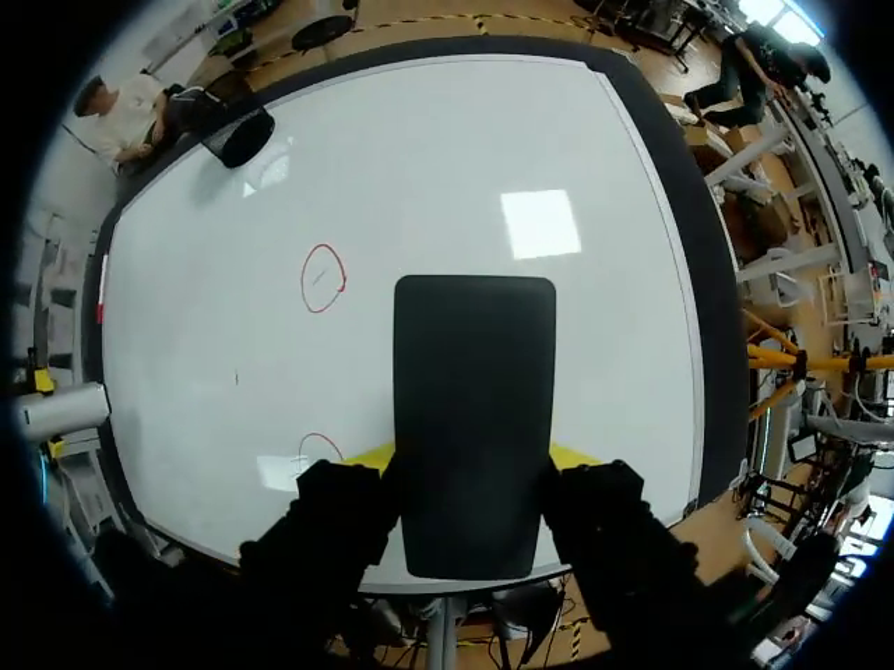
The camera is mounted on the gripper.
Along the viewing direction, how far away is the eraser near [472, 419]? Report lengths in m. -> 0.086 meters.
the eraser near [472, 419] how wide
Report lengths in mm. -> 49 millimeters.
